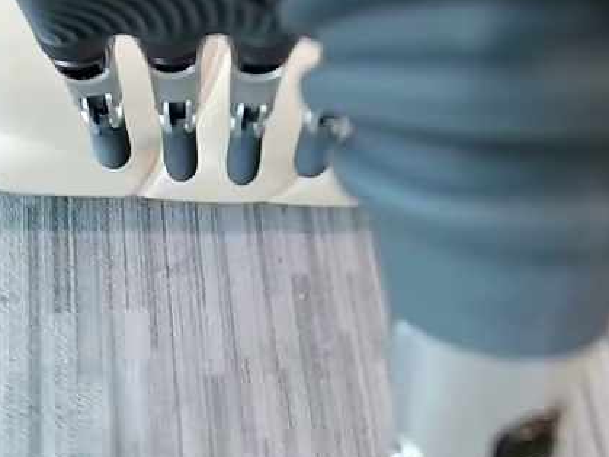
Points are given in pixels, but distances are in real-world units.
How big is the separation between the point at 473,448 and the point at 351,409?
71.1 cm

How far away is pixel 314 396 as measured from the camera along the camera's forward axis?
0.703 m

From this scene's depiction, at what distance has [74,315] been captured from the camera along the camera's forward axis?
58.5 centimetres

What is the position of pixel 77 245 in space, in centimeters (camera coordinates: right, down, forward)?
(-31.9, 2.3, 60.9)

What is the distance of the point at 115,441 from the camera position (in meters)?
0.563

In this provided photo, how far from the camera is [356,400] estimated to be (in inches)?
29.10

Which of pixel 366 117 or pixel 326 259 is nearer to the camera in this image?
pixel 366 117

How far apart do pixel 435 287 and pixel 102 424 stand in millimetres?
630

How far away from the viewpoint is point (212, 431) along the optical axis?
0.616m

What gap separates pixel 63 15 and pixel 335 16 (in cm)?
5.0

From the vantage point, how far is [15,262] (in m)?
0.573

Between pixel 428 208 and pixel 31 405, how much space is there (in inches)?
25.39

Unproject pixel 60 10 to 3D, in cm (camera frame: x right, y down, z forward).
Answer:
(-3.9, -3.5, 7.0)

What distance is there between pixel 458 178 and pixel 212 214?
26.67 inches

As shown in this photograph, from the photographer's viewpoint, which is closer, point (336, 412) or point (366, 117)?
point (366, 117)

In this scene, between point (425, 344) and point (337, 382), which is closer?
point (425, 344)

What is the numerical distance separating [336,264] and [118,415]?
41.7 centimetres

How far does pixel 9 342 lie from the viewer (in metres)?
0.545

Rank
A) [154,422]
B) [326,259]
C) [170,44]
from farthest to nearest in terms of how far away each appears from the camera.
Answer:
[326,259] > [154,422] > [170,44]

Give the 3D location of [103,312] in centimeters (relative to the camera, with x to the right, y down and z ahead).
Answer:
(-27.8, 11.6, 59.9)

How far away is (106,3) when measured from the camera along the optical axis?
66 millimetres

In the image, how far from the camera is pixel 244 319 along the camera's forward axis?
68.4cm

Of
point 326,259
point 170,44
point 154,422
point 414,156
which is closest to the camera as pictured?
point 414,156
